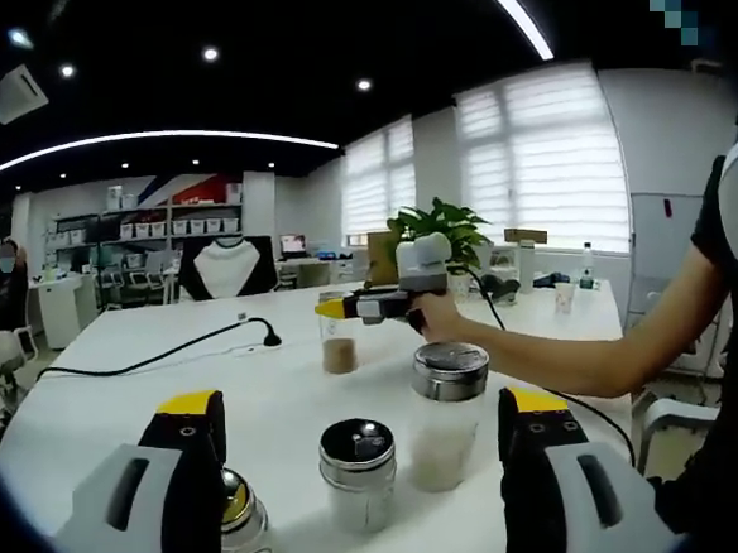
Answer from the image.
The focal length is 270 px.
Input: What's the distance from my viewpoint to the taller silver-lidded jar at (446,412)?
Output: Roughly 15.1 cm.
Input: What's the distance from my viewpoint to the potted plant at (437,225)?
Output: Roughly 91.9 cm.
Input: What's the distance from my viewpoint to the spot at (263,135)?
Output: Roughly 313.4 cm.
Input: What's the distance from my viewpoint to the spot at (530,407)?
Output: Roughly 8.4 cm.
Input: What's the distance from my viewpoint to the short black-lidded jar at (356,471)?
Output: Roughly 11.2 cm.
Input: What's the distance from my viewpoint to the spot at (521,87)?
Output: Roughly 180.1 cm.
